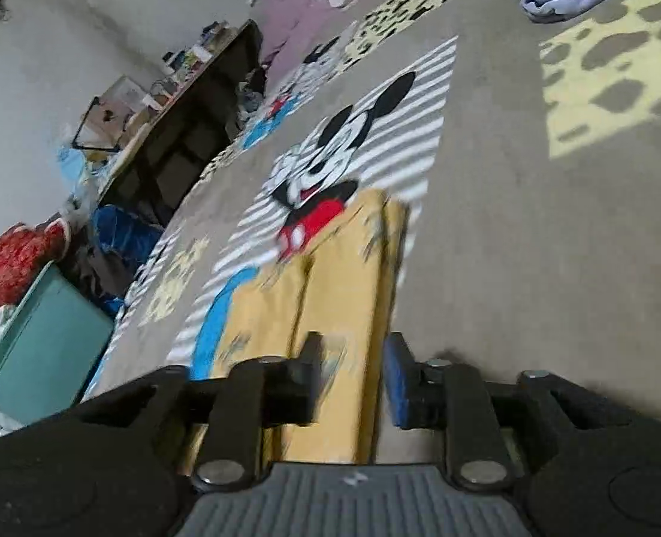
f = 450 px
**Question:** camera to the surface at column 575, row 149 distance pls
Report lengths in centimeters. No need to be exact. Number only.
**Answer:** 18

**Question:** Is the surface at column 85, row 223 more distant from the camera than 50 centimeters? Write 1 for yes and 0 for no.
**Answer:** 1

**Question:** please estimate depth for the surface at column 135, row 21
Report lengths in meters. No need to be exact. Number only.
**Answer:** 1.83

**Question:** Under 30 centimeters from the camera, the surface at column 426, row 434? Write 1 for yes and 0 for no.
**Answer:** 1

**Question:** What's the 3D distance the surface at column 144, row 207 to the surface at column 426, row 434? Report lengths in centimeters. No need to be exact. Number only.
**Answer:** 142

